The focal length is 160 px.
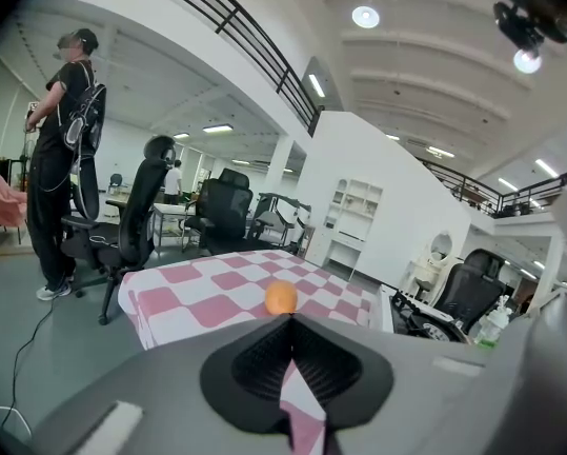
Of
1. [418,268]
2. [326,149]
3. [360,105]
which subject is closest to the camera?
[418,268]

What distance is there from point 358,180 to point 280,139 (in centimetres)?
186.6

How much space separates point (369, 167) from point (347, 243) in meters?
1.74

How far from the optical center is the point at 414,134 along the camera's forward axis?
524.7 cm

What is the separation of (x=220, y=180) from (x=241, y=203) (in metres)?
0.33

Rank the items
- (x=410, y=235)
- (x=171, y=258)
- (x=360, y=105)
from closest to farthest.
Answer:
(x=171, y=258) < (x=410, y=235) < (x=360, y=105)

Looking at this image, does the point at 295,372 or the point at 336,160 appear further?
the point at 336,160

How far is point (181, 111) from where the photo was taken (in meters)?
3.18

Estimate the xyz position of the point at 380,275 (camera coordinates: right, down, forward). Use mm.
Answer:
(2055, 1002, 2926)

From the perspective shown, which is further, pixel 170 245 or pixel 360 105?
pixel 360 105

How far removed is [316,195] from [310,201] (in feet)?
0.63

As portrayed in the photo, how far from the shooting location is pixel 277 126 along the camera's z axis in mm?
2872

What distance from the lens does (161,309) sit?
205 mm

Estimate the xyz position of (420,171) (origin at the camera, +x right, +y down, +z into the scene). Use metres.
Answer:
(2.787, -1.217, 2.547)

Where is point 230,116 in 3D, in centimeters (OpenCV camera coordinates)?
(-124.4, -261.1, 326.0)

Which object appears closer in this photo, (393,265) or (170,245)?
(170,245)

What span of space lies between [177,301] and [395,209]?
3583mm

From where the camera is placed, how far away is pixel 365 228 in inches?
121.23

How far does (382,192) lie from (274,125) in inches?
100.13

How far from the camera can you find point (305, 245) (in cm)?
319.3

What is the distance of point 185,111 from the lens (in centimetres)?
316.5

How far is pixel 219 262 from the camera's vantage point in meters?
0.43

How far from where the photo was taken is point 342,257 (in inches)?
134.95
